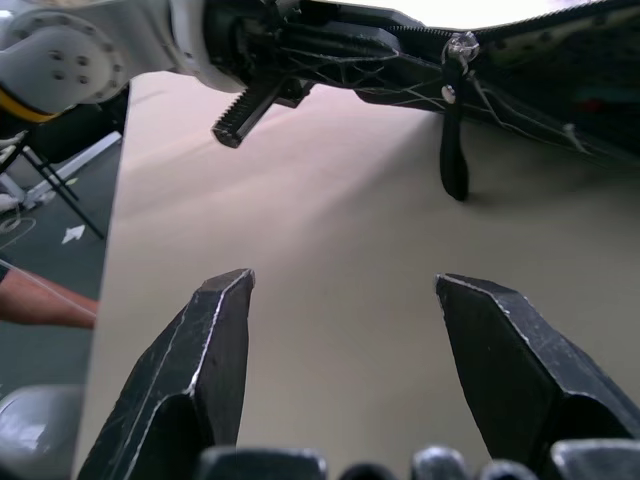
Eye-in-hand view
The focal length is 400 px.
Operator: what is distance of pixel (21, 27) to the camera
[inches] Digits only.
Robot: 7.4
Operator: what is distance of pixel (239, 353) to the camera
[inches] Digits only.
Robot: 3.1
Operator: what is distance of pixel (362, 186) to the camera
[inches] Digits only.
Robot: 8.6
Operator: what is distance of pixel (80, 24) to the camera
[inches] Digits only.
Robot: 7.6
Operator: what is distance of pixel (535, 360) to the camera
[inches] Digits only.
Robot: 2.4
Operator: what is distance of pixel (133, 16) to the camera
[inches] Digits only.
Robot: 7.7
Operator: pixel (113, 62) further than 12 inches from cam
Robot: no
